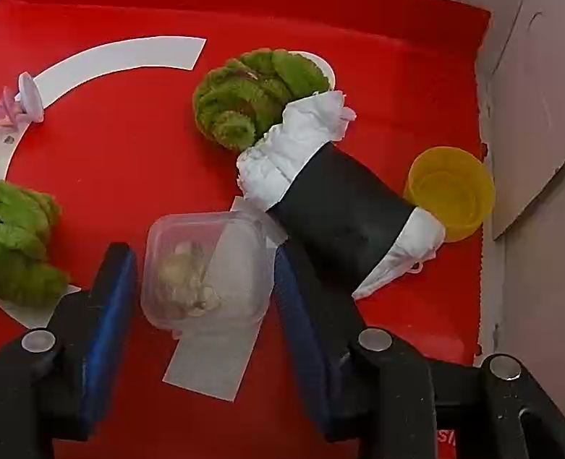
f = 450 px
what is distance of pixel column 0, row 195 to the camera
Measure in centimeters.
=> 10.9 centimeters
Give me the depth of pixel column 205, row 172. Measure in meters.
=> 0.149 meters
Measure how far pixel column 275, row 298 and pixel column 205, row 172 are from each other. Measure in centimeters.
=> 5.2 centimeters
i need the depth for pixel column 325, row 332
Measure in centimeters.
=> 8.9 centimeters
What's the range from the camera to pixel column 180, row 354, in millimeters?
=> 119 millimeters
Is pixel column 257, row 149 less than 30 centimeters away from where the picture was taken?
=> yes
